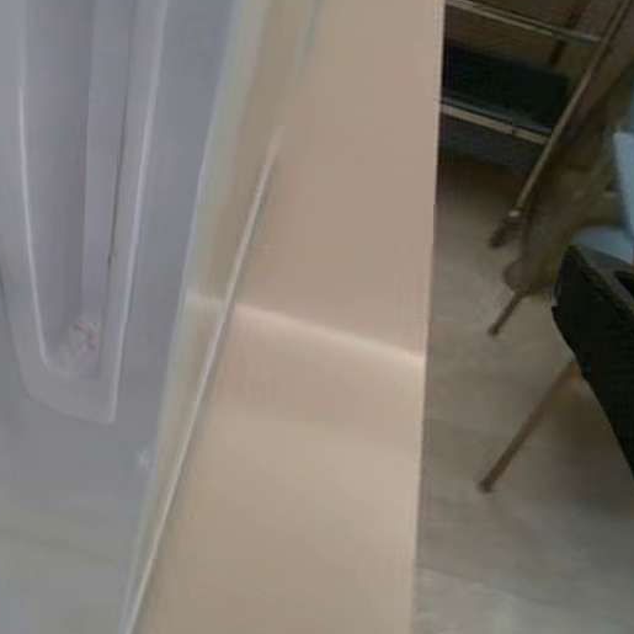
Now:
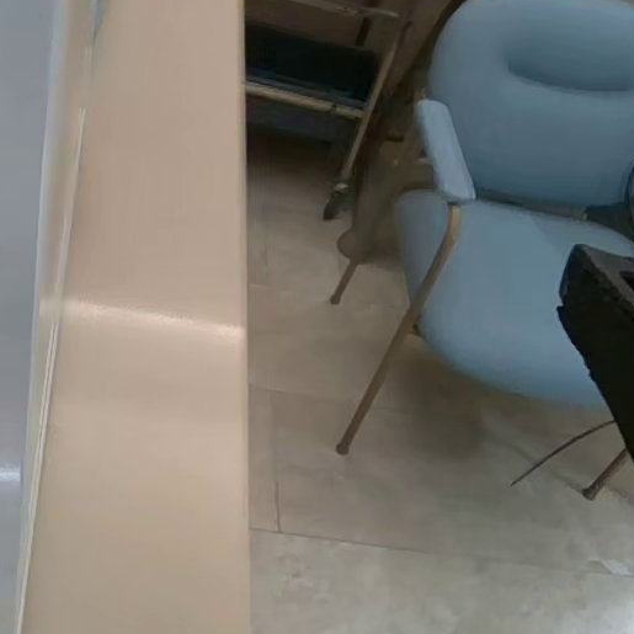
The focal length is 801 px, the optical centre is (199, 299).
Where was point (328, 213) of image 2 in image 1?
[496, 240]
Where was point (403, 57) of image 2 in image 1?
[599, 82]
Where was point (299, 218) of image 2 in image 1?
[465, 242]
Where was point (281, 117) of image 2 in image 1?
[454, 136]
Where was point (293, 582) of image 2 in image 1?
[420, 616]
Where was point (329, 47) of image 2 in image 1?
[518, 68]
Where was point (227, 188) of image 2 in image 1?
[418, 214]
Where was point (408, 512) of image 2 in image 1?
[551, 564]
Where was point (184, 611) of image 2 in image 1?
out of view
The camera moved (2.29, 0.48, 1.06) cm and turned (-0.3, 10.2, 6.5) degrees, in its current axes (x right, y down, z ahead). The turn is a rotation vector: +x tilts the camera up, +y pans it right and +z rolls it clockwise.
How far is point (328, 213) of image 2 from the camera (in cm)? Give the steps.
Same point in image 1: (496, 240)
Lens distortion: small
Corrected for the turn = (496, 240) rotated by (0.3, -10.2, -6.5) degrees = (334, 215)
Shift in x = 334 − 328 = 6 px, too small to triangulate
Depth ≈ 214.9 cm
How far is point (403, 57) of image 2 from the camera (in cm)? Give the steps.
Same point in image 1: (599, 82)
Lens distortion: small
Corrected for the turn = (599, 82) rotated by (0.3, -10.2, -6.5) degrees = (410, 58)
Shift in x = 410 − 403 = 7 px, too small to triangulate
Depth ≈ 207.1 cm
